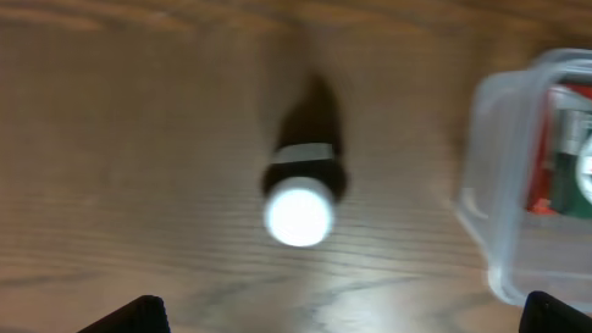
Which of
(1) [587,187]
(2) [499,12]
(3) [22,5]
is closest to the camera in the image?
(1) [587,187]

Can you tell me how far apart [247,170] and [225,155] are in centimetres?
1.9

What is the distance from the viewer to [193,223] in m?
0.308

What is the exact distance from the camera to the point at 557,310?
76 millimetres

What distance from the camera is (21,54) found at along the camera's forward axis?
29.0 centimetres

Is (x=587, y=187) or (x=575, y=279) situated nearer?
(x=587, y=187)

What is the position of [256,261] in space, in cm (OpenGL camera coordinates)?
(-3.0, -7.4, -31.2)

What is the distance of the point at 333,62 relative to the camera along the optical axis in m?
0.274

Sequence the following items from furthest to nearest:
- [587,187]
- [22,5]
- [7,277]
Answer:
[7,277], [22,5], [587,187]

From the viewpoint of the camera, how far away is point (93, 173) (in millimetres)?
305

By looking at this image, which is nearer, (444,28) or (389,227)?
(444,28)

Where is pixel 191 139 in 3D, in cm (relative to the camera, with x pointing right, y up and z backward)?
(-7.4, 1.9, -29.4)

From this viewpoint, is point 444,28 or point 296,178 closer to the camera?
point 296,178

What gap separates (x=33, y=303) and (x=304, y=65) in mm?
286

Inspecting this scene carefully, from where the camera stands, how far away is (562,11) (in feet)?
0.833

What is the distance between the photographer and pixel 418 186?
0.288 metres

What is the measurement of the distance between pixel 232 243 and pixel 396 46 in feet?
0.617

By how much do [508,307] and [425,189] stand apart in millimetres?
126

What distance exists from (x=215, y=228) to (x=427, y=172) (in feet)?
0.542

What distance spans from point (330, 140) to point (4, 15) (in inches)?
9.20

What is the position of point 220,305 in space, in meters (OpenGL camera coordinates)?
(-0.060, -0.112, -0.322)

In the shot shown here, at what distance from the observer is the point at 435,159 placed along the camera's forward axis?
0.928 feet

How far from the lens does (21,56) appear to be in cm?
29.0
